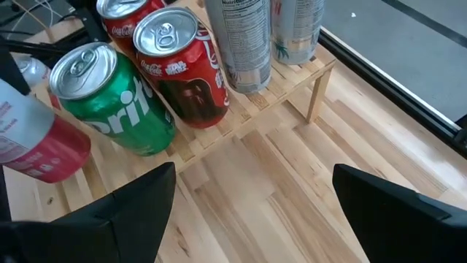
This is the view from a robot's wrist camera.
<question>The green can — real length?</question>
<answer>12.6 centimeters</answer>
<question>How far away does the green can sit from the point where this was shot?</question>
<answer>18.6 centimeters</answer>
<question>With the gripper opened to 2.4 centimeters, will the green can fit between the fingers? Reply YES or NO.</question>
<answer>NO</answer>
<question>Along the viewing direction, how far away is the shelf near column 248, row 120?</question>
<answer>28.6 centimeters</answer>
